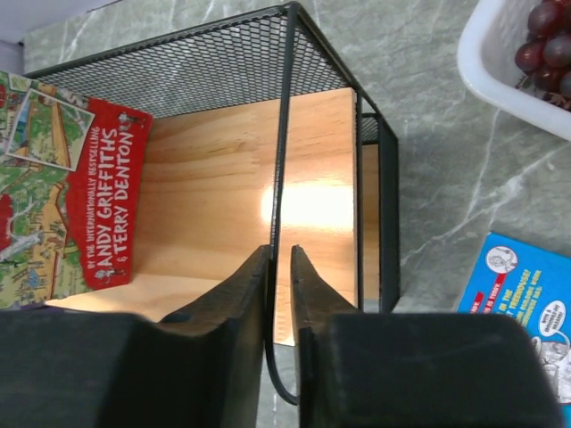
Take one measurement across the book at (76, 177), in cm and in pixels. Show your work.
Actual size ~ 13.0 cm
Edge pixels: (76, 94), (76, 293)
Apparent size = 293 - 94 = 199 px
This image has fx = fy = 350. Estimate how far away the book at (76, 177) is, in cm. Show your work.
Depth = focal length * actual size / apparent size = 350 * 13.0 / 199 = 22.9 cm
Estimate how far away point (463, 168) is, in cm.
32.2
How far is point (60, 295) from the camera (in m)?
0.226
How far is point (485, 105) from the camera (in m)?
0.314
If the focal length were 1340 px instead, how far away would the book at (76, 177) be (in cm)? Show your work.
Depth = focal length * actual size / apparent size = 1340 * 13.0 / 199 = 87.5 cm
